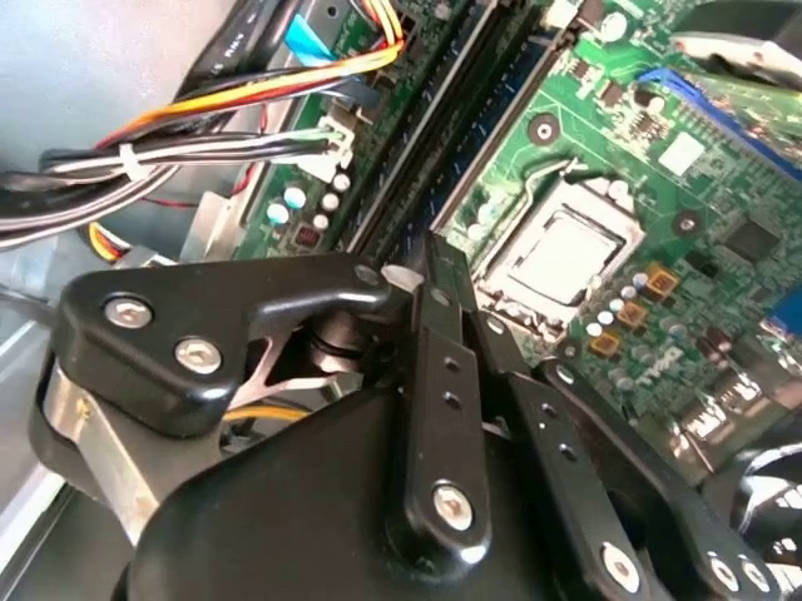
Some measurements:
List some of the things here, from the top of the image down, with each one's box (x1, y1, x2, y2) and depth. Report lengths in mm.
green motherboard: [237, 0, 802, 482]; 199 mm
multicolored power cable: [99, 0, 404, 146]; 126 mm
blue cable: [638, 68, 802, 180]; 162 mm
multicolored power cable: [88, 223, 124, 263]; 173 mm

